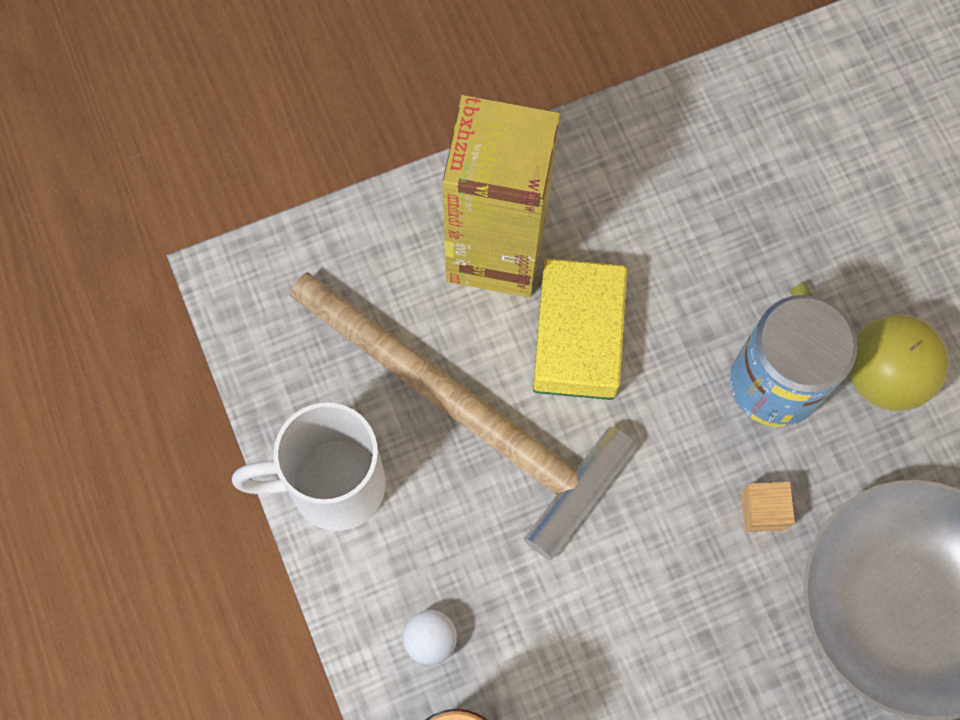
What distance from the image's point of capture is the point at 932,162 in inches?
46.32

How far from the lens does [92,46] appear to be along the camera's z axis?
6.671 feet

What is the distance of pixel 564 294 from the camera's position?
109.7 cm

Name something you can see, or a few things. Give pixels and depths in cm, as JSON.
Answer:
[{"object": "box", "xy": [497, 194], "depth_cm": 95.5}, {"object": "block", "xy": [767, 507], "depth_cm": 105.8}]

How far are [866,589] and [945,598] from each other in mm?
60

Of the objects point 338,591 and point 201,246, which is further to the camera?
point 201,246

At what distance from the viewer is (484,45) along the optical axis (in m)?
2.040

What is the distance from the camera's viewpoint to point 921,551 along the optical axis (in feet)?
3.531

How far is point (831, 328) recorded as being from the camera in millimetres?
1017

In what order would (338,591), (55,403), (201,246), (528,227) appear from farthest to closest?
1. (55,403)
2. (201,246)
3. (338,591)
4. (528,227)

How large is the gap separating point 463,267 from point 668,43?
1059 mm

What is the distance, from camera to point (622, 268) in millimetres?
1104

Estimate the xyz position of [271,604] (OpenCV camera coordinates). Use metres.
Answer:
(-0.267, 0.313, 1.802)

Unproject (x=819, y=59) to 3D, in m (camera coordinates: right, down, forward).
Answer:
(0.291, -0.257, 1.204)

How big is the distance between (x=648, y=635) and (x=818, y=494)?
174mm

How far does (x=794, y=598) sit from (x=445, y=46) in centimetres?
119.5

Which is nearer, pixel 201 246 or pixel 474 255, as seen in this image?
pixel 474 255

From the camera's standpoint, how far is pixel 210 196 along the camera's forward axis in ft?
6.452
